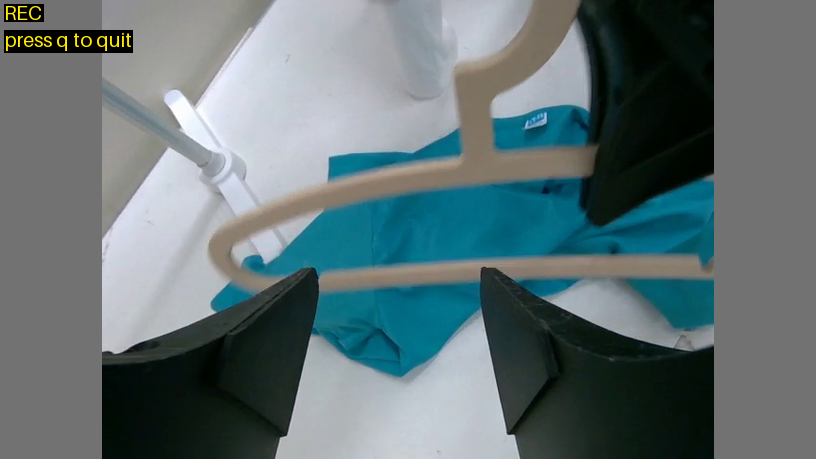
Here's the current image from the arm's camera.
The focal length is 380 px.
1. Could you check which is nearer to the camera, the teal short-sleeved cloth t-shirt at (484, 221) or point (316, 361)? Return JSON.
{"estimate": "teal short-sleeved cloth t-shirt at (484, 221)"}
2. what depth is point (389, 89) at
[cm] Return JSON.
{"estimate_cm": 48.9}
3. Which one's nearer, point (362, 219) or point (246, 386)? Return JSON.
{"estimate": "point (246, 386)"}
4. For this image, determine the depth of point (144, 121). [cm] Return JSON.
{"estimate_cm": 40.5}
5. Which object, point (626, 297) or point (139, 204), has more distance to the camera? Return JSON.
{"estimate": "point (139, 204)"}
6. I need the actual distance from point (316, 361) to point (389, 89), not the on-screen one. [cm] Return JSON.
{"estimate_cm": 35.0}
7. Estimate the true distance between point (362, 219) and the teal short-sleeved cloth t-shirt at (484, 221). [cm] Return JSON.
{"estimate_cm": 12.9}
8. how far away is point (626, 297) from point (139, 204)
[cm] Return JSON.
{"estimate_cm": 66.7}
